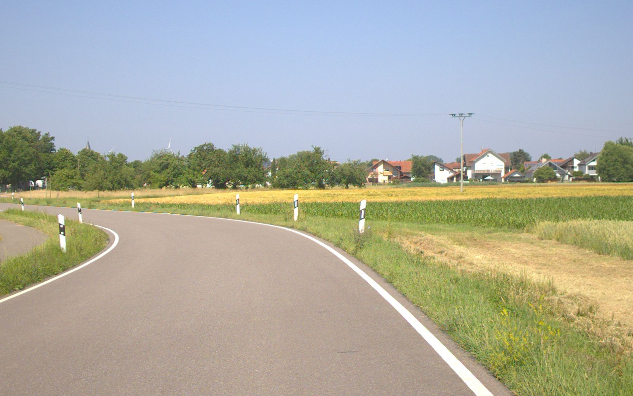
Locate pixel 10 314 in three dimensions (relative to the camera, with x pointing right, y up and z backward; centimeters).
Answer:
(-390, -147, -1524)

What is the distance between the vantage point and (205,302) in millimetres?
15480

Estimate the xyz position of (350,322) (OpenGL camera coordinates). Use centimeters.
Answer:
(36, -131, -1267)

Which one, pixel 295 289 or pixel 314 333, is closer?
pixel 314 333

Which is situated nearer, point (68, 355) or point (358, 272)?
point (68, 355)

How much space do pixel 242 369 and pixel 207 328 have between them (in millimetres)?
2930

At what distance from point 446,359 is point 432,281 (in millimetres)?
5515

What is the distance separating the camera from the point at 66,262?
78.2 ft

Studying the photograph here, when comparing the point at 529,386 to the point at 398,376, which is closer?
the point at 529,386

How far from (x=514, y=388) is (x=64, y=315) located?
7.58m

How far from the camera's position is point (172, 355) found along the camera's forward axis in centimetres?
1071

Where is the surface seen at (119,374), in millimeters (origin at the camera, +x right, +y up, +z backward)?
(-1599, -1416, -9705)

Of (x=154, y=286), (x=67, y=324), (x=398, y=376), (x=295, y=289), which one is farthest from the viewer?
(x=154, y=286)

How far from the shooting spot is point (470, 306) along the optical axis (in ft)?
39.8

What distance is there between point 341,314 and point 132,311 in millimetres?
2833

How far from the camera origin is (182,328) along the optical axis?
12.7 m

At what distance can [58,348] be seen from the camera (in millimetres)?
11482

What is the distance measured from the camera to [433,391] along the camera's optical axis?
8.48 meters

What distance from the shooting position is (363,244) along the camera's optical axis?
24.9m

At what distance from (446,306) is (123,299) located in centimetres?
540

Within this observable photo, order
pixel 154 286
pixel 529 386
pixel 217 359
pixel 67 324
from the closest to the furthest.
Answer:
pixel 529 386 → pixel 217 359 → pixel 67 324 → pixel 154 286

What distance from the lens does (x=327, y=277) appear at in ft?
61.9

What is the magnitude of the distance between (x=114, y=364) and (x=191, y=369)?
0.92m
